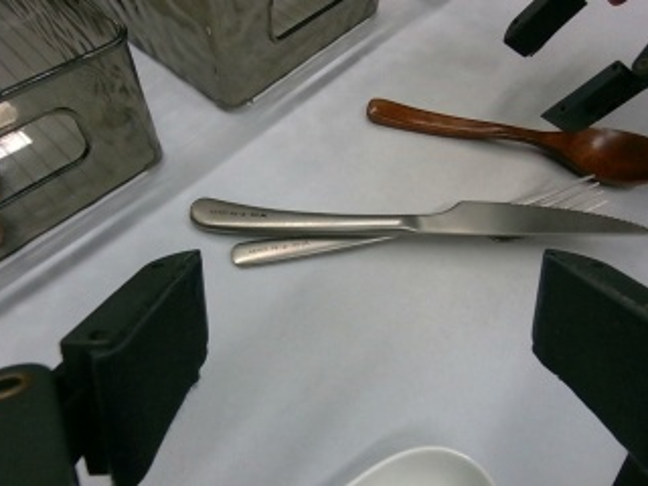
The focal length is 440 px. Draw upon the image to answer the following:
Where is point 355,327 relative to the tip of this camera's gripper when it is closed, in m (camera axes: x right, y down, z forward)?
(0.002, 0.032, 0.092)

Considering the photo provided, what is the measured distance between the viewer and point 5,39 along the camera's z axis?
0.895 ft

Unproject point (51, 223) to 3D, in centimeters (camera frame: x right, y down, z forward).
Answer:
(-12.9, -0.9, 21.0)

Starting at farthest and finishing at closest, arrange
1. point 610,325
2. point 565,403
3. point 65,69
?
1. point 565,403
2. point 65,69
3. point 610,325

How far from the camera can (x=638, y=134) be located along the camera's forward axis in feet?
0.841

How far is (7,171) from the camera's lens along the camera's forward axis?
227 mm

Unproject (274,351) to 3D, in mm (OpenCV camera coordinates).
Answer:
(-22, 48, 196)

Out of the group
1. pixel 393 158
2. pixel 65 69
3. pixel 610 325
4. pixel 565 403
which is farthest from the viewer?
pixel 393 158

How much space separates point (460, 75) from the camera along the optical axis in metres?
0.295

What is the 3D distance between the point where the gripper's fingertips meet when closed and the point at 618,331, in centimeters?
5.5

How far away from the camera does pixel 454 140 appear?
265mm

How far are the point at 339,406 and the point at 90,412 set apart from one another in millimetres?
136

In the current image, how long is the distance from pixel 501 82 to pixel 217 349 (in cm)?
25.0

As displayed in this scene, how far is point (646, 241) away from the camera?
0.241 meters

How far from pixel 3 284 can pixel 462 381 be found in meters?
0.212

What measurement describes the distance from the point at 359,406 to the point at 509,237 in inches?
4.76

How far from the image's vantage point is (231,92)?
0.250 meters

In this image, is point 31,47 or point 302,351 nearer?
point 302,351

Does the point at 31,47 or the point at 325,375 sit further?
the point at 31,47

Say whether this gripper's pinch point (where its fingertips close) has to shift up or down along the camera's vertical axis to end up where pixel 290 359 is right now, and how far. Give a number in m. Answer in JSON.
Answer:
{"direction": "down", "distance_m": 0.044}

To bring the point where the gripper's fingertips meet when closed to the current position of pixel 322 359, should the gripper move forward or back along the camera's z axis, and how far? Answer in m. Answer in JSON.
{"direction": "forward", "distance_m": 0.083}

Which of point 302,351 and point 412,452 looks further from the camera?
point 302,351

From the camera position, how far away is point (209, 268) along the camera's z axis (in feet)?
0.700

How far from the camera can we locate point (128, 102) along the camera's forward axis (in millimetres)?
198

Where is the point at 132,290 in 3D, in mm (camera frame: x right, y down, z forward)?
(-35, 9, 81)

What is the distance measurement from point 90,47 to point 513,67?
0.863 ft

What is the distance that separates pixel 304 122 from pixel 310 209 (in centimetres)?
6.1
